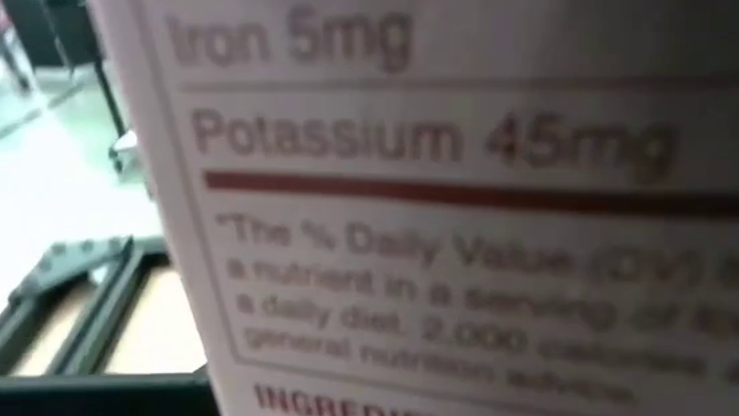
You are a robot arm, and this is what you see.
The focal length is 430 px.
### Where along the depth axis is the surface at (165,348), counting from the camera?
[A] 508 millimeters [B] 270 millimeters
B

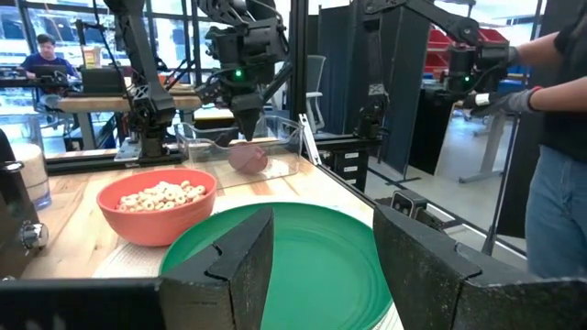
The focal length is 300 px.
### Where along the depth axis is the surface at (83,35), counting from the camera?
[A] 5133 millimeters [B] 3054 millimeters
B

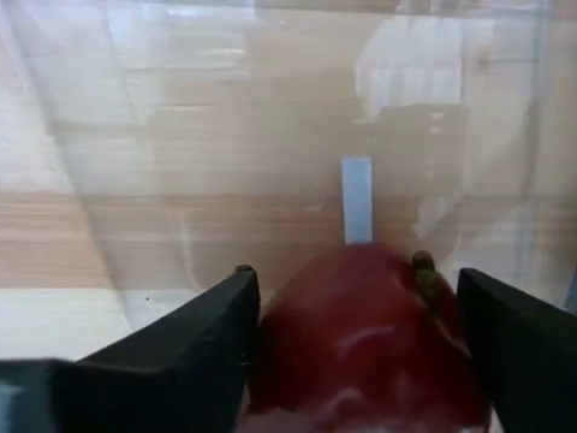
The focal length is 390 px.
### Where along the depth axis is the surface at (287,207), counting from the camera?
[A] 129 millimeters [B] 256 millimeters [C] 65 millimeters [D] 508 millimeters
A

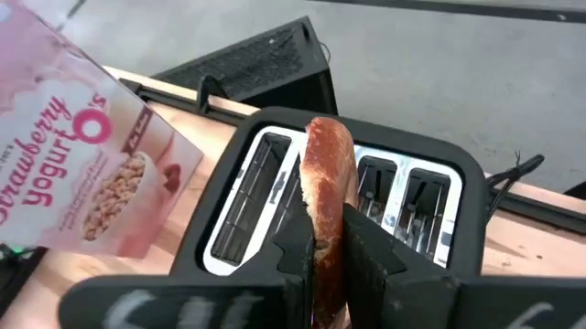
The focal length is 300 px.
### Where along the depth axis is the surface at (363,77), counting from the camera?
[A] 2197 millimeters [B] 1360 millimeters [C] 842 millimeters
B

